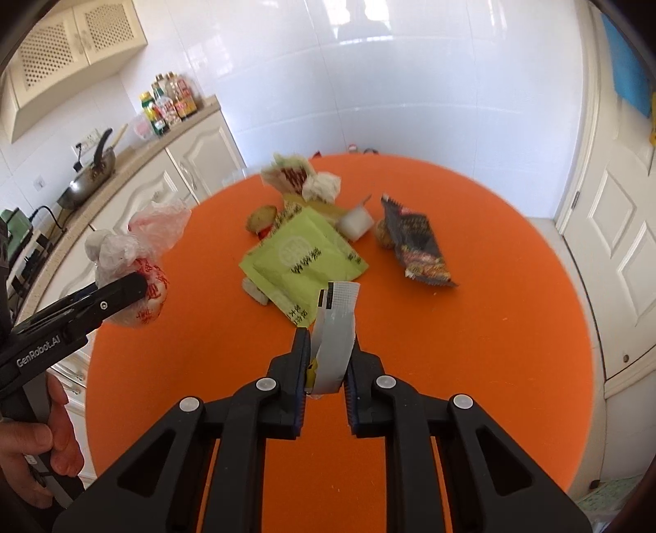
How far does the point at column 180, row 309 lie from the point of view of this shot? Answer: 8.2 inches
What depth would a depth sensor at the camera report for the point at column 496, row 132? Answer: 27.9 inches
Could you estimate how far the point at column 263, row 365 is from the camera? Answer: 6.2 inches
